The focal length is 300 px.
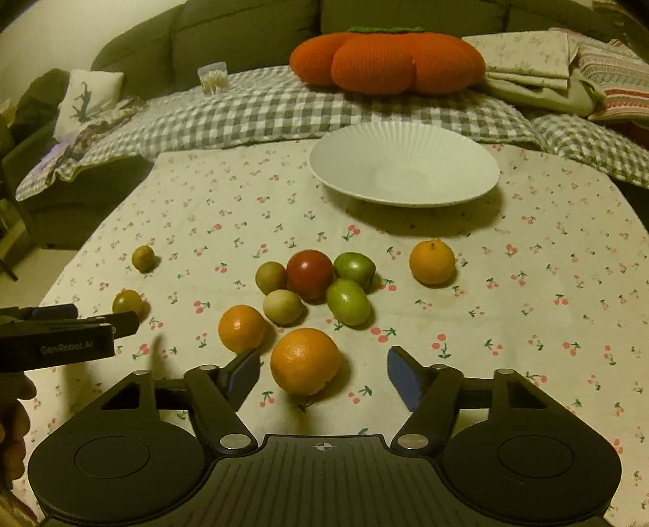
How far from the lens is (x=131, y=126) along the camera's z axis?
1.989 ft

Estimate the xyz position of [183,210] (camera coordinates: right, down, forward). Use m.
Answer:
(-0.184, -0.091, 0.354)

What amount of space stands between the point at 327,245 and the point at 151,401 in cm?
22.3

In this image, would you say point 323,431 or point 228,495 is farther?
point 323,431

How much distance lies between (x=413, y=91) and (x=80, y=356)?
0.53 meters

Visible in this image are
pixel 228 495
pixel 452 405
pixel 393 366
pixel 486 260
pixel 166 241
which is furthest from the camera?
pixel 166 241

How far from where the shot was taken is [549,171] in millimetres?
327

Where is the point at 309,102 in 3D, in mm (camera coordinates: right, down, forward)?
(-27, -293, 435)

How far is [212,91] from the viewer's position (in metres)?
0.58

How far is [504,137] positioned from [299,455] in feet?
1.58

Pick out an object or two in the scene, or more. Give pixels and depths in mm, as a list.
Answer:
- cherry-print tablecloth [527, 284]: 215 mm
- pale fruit [283, 307]: 210 mm
- large orange [305, 361]: 164 mm
- checked blanket [252, 110]: 450 mm
- white plate [442, 162]: 334 mm
- red fruit [310, 274]: 217 mm

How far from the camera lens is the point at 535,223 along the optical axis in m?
0.27

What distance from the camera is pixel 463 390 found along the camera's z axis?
0.08 meters

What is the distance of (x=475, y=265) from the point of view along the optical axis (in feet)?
0.77

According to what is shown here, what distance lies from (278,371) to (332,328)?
0.06m

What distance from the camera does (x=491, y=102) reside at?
42.6 centimetres

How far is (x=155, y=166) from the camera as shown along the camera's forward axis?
1.523 ft

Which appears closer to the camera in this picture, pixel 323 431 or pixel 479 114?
pixel 323 431
